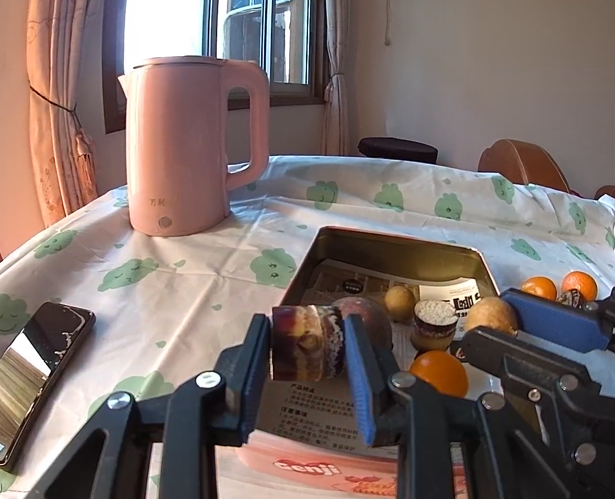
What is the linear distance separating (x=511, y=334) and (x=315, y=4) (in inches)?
101.04

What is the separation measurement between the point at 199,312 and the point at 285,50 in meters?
2.143

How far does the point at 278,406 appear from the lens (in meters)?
0.158

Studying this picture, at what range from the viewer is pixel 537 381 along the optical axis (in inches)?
2.81

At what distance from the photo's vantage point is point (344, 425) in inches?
5.83

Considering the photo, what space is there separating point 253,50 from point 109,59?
105.7 cm

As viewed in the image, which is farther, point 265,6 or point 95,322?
point 265,6

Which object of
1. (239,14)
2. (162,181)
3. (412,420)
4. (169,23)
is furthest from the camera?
(239,14)

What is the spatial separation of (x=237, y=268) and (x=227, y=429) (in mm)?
225

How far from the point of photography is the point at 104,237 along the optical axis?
1.028 ft

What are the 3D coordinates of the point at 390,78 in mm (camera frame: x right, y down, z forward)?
(706, -1454, 2208)

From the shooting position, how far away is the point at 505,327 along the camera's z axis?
0.330 feet

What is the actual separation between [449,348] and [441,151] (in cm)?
251.6

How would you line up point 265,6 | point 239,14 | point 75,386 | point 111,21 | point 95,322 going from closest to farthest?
1. point 75,386
2. point 95,322
3. point 111,21
4. point 239,14
5. point 265,6

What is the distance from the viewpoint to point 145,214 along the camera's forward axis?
32.9 cm

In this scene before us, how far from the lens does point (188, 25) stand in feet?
3.399

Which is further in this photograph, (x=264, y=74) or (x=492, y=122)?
(x=492, y=122)

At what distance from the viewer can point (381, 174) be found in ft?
1.426

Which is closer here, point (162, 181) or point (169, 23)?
point (162, 181)

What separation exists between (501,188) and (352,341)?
0.466m

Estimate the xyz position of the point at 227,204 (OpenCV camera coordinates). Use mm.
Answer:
(-109, -62, 400)

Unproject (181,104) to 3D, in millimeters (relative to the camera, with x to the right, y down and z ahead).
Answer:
(-139, -160, 286)

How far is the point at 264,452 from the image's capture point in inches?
4.17
